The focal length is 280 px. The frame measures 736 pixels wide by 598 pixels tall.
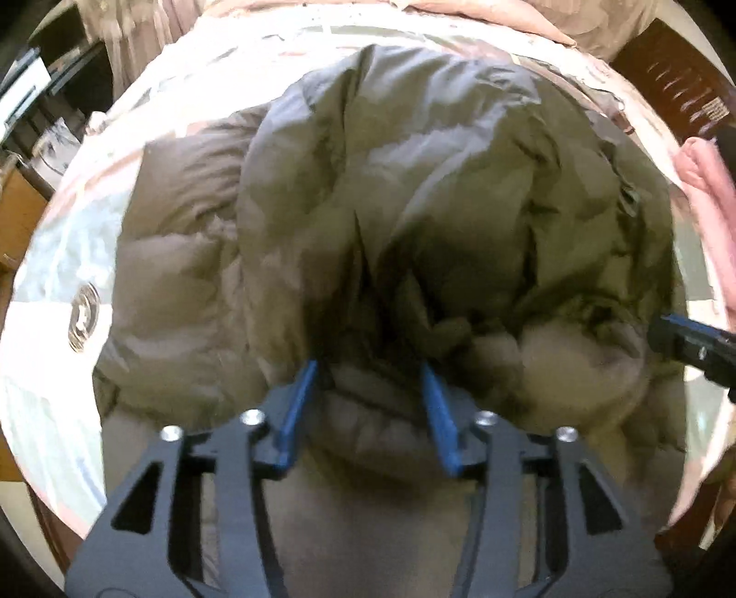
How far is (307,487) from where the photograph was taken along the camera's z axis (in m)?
0.142

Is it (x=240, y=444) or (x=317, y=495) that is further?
(x=317, y=495)

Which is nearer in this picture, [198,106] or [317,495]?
[317,495]

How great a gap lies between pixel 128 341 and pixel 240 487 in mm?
183

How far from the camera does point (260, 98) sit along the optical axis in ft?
0.952

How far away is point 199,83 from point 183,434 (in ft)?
1.757

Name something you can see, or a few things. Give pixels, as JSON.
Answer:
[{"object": "puffer jacket", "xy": [414, 193]}, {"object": "round metallic badge", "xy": [83, 318]}, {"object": "bed", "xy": [152, 106]}]

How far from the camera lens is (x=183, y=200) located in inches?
6.81

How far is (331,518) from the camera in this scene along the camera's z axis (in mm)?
133

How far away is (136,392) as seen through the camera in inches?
5.61

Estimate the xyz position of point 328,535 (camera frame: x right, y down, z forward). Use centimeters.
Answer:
(-2.5, 15.0, 12.7)

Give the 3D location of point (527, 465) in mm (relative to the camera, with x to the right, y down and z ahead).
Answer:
(44, 48, 59)

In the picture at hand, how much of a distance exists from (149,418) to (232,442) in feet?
0.519

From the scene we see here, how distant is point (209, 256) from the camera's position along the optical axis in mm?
167

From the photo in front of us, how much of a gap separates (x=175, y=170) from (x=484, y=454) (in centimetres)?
27.0

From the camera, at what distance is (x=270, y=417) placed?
7.8 cm

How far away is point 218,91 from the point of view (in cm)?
30.3

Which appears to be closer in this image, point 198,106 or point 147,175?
point 147,175
